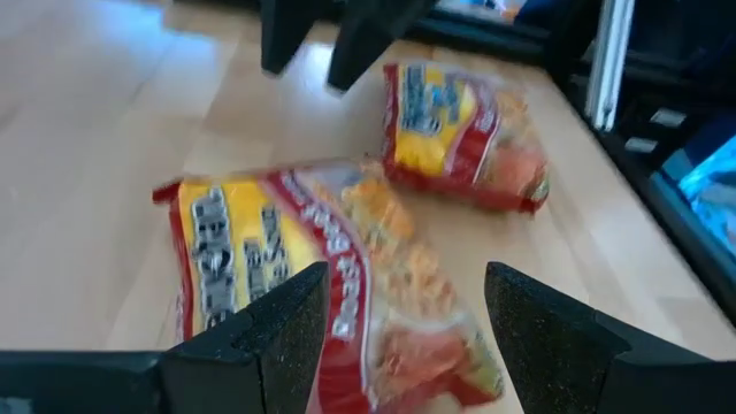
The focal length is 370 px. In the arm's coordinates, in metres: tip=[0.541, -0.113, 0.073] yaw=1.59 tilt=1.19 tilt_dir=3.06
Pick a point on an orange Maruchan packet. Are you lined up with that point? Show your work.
Orange Maruchan packet: at (265, 222)
Where the gripper would land if it went straight down: (374, 339)
Error right in the picture ≈ -0.048 m
Error up in the picture ≈ 0.046 m
Picture right, in the arm's axes = (cos(yaw), sin(yaw)) = (cos(1.59), sin(1.59)) = (-0.019, 1.000)
Picture up, in the arm's axes = (-sin(yaw), cos(yaw)) = (-1.000, -0.019)
Move = error right × picture right + error up × picture up = -0.048 × (-0.019, 1.000) + 0.046 × (-1.000, -0.019) = (-0.045, -0.049) m
New position = tip + move = (0.541, -0.113) + (-0.045, -0.049) = (0.496, -0.162) m
Distance to move = √((-0.045)² + (-0.049)²) = 0.067 m
Lined up (within 0.02 m)? 0.067 ≥ 0.02, so no
